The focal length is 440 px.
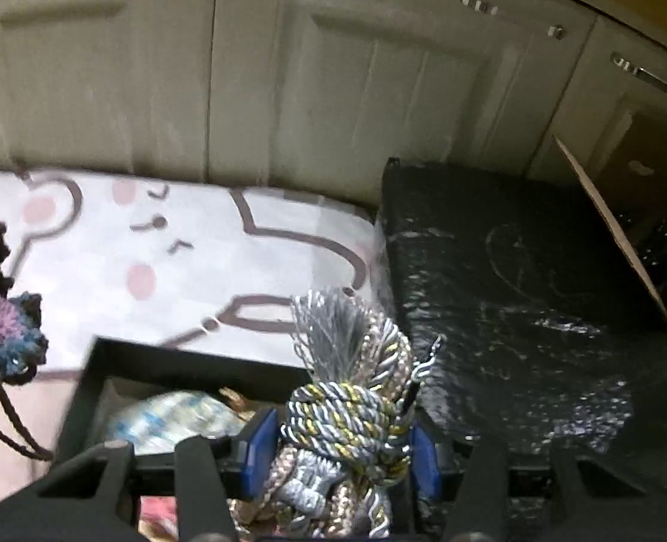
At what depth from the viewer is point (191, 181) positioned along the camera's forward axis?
1.566 ft

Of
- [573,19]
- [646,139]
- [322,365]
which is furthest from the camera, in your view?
[646,139]

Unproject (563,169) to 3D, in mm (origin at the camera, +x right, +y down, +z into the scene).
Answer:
(254, -117, 449)

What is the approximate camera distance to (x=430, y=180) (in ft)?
1.404

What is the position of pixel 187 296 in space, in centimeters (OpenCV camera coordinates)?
(-12.1, 2.0, 36.1)

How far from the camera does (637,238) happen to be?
0.475 m

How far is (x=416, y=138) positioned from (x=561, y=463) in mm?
397

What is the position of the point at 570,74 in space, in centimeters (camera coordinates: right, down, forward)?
(22.9, -19.7, 36.9)

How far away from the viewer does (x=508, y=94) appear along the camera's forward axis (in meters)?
0.393

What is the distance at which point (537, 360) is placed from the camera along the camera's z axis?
0.961ft

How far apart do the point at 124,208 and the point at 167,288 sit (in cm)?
11.4

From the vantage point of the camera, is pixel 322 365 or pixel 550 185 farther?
pixel 550 185

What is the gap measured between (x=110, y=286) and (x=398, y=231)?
9.64 inches

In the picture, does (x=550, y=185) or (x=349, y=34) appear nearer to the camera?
(x=349, y=34)

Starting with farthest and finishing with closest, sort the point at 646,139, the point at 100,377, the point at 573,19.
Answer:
the point at 646,139, the point at 573,19, the point at 100,377

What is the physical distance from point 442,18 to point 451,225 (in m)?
0.186

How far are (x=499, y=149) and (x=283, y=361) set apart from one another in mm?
305

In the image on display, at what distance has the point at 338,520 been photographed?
11.0 cm

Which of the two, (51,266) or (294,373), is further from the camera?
(51,266)

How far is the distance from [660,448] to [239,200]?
43.9 cm

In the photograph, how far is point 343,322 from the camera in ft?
0.486

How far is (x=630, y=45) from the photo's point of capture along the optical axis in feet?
1.093

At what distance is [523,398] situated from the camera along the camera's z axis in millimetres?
270
